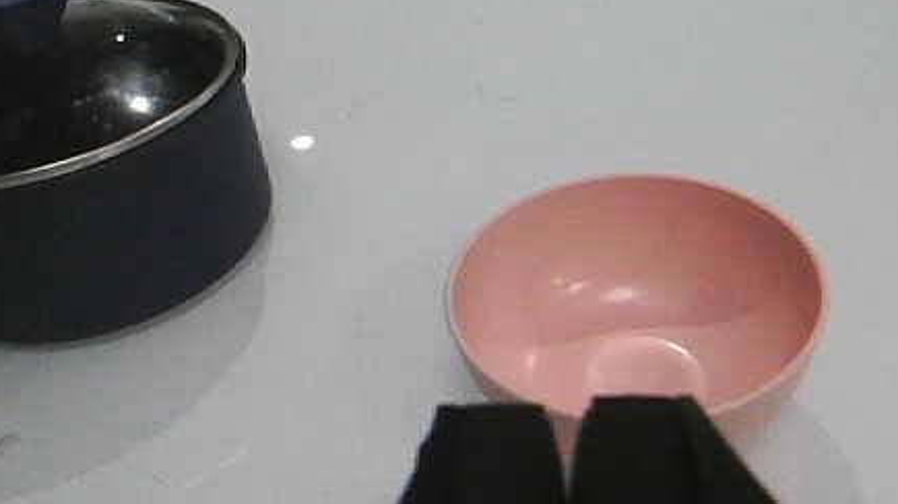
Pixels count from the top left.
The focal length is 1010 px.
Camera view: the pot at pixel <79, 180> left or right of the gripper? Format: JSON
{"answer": "left"}
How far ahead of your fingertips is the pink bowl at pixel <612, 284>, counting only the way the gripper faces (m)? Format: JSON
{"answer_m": 0.28}
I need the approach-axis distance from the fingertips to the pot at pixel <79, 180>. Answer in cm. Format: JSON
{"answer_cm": 27}
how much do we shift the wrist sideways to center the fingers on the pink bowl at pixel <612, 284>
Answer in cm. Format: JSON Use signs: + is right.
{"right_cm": 2}
